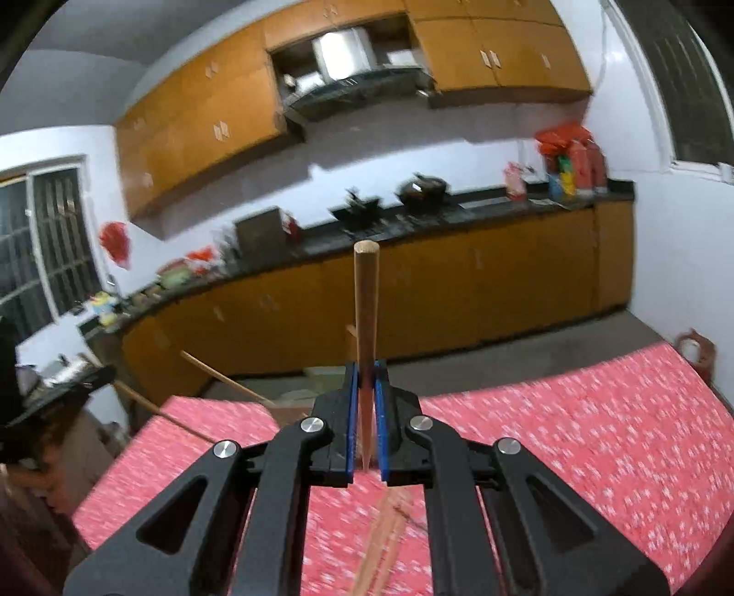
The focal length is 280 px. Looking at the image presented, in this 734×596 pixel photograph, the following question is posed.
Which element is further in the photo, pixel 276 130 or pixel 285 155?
pixel 285 155

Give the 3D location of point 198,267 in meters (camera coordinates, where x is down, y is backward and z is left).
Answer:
(-0.248, -1.997, 1.361)

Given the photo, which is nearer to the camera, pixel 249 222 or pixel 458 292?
pixel 458 292

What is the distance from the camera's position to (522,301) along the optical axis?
1.386 meters

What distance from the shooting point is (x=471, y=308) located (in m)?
1.440

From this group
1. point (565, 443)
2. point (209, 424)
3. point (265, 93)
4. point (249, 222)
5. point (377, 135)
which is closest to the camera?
point (565, 443)

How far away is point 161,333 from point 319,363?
3.541ft

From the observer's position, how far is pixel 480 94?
4.244 feet

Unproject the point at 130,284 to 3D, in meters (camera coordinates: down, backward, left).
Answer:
(-0.113, -1.736, 1.945)

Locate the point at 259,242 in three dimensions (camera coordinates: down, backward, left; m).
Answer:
(-0.408, -1.975, 0.796)

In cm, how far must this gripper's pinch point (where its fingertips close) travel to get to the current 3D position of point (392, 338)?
145.3

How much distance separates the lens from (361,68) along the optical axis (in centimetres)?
125.6

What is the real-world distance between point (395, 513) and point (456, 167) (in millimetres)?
1892

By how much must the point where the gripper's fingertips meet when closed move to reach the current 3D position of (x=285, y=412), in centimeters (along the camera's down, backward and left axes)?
(10.8, -19.6, 10.3)

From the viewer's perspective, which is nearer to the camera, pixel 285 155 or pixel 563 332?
pixel 563 332

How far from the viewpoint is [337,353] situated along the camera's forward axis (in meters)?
1.643

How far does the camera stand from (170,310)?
159.9 cm

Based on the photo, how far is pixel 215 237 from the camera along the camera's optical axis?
1.938 metres

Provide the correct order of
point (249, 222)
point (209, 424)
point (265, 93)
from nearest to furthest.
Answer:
point (209, 424)
point (265, 93)
point (249, 222)

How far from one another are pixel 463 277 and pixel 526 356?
0.574 m

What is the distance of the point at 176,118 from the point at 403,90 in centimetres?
159.3

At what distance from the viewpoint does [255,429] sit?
47.5 cm

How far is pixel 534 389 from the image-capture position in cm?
40.3

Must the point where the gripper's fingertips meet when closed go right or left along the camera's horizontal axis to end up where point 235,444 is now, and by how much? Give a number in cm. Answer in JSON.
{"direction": "left", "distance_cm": 3.7}

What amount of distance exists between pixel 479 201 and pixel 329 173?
1.035m

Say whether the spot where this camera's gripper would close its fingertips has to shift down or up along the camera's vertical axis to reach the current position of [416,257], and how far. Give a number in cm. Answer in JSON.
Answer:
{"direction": "up", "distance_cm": 23.3}

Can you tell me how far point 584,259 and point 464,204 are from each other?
2.851 feet
